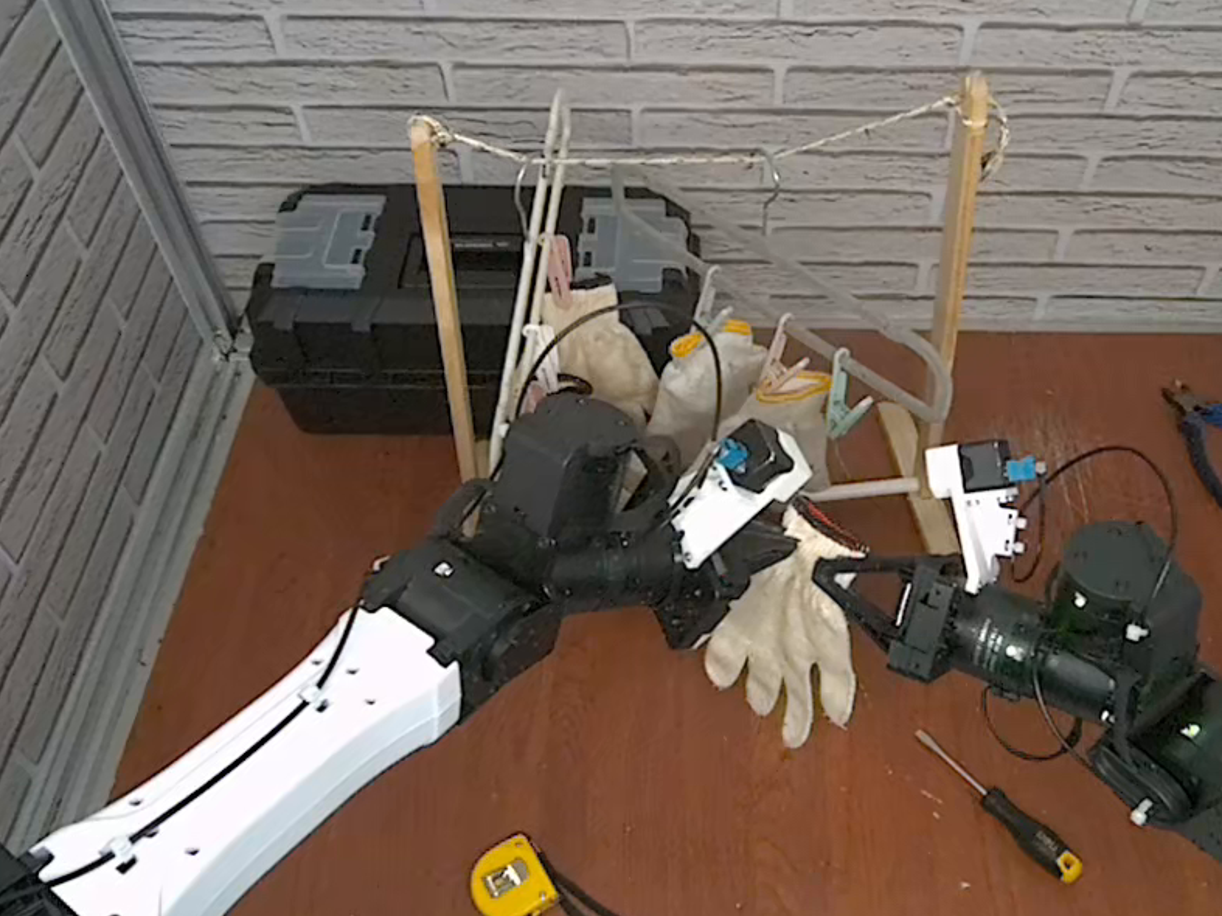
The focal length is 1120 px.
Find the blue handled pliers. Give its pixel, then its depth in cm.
(1197, 416), 114.7 cm
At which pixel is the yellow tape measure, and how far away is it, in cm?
(513, 879), 83.2 cm
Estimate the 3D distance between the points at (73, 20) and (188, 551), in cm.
47.4
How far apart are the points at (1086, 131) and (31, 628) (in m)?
1.043
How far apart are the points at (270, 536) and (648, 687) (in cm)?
38.9
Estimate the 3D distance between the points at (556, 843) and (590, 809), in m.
0.037
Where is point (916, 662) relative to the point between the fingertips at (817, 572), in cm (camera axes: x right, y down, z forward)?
4.9, 4.3, -8.3
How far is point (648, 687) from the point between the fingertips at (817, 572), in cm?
28.3
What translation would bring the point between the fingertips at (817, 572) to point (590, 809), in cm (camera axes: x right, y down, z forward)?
-16.5, 20.9, 16.0
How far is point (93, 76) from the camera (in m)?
0.996
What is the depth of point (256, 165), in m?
1.119
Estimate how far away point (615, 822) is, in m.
0.888
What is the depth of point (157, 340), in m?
1.151
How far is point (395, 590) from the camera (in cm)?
55.5
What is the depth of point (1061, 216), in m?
1.161
